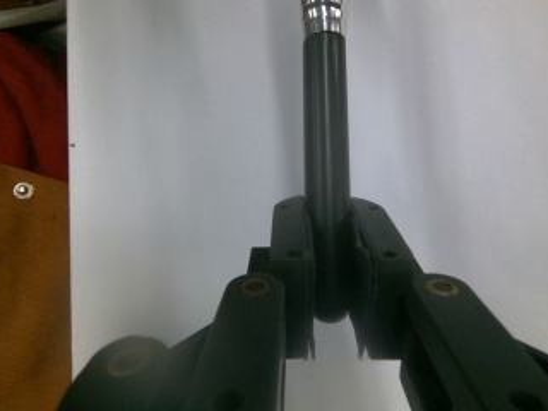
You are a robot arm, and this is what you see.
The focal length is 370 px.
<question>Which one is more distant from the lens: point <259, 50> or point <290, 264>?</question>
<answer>point <259, 50></answer>
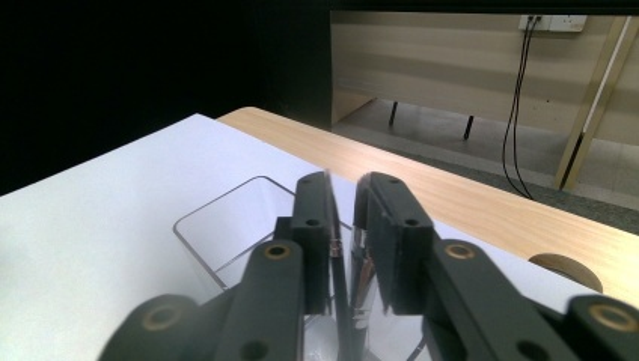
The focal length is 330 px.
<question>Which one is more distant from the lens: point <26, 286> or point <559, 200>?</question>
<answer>point <559, 200></answer>
